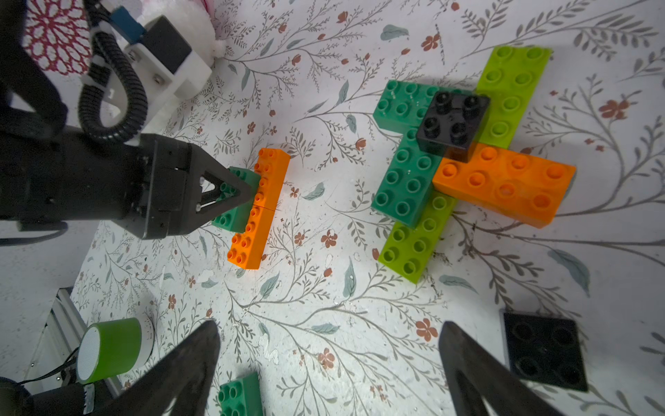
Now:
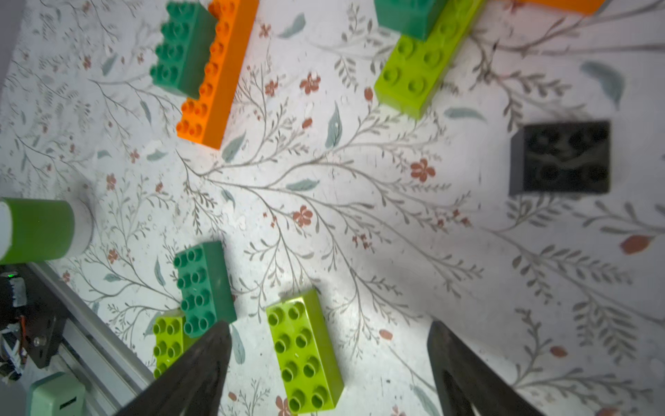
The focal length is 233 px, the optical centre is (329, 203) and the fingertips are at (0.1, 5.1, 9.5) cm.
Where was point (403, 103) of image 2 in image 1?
[402, 277]
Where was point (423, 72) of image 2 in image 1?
[415, 256]
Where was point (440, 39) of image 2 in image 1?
[425, 232]
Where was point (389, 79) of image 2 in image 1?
[389, 259]
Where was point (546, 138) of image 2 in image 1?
[518, 336]
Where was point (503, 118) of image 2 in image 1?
[489, 290]
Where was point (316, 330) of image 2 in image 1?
out of view
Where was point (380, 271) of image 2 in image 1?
out of view
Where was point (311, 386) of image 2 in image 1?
out of view
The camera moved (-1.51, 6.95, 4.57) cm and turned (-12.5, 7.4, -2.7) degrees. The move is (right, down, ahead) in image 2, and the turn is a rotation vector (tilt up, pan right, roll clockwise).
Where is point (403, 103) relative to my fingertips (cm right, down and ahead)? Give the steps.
In image 1: (402, 277)
Lens distortion: small, but non-square pixels can throw off triangulation
Estimated depth ≈ 13.9 cm
Right of the camera ≈ 4.4 cm
Down from the camera ≈ -5.6 cm
Offset = (right, down, depth) - fingertips = (4.4, -5.6, 13.9) - (0.1, 5.1, 9.5) = (4.3, -10.7, 4.4) cm
Between the fingers? no
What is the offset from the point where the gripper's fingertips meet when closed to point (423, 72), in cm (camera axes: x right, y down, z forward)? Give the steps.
In image 1: (415, 256)
Lens distortion: small, but non-square pixels can throw off triangulation
Estimated depth ≈ 13.3 cm
Right of the camera ≈ 5.4 cm
Down from the camera ≈ -7.0 cm
Offset = (right, down, depth) - fingertips = (5.4, -7.0, 13.3) - (0.1, 5.1, 9.5) = (5.3, -12.1, 3.8) cm
Between the fingers? no
